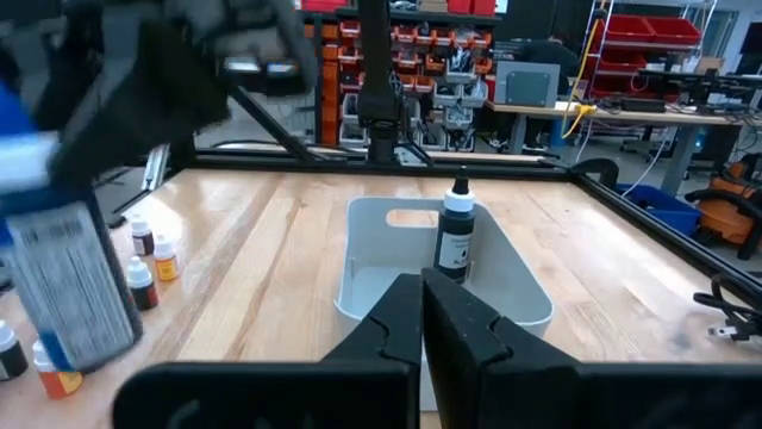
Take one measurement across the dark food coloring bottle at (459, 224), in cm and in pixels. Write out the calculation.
Actual size ≈ 3.4 cm
Endpoints: (438, 222), (473, 226)
Size in pixels = √((473 - 438)² + (226 - 222)²) = 35 px
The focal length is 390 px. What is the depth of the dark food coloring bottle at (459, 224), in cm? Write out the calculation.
Depth = focal length × actual size / size in pixels = 390 × 3.4 / 35 = 37.9 cm
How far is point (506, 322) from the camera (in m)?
0.071
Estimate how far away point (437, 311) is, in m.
0.081
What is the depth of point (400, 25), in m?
2.020
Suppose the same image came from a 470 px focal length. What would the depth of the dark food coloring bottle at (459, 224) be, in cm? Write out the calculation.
Depth = focal length × actual size / size in pixels = 470 × 3.4 / 35 = 45.7 cm
